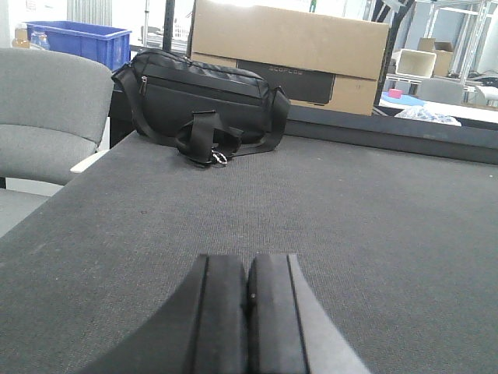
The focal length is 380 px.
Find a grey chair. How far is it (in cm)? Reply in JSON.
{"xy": [47, 108], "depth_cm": 117.2}
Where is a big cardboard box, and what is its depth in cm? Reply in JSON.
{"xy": [289, 46], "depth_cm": 89.6}
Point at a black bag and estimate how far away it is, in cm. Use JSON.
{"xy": [202, 97], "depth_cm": 77.4}
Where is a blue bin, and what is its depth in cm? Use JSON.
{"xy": [86, 46], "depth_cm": 143.0}
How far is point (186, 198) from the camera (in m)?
0.537
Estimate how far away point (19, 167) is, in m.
1.182
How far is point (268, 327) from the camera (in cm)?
7.8
